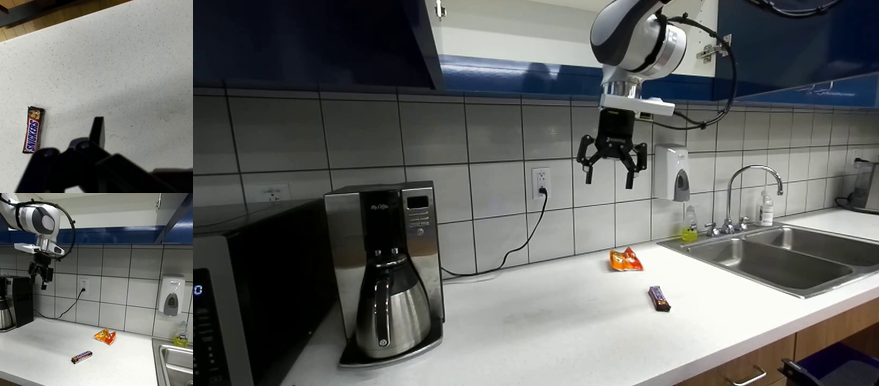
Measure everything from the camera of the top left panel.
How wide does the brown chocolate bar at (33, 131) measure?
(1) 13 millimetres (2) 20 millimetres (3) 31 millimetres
(3)
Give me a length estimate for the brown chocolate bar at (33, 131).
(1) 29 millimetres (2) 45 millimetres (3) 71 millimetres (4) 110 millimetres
(4)
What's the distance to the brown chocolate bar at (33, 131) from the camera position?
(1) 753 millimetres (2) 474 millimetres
(2)
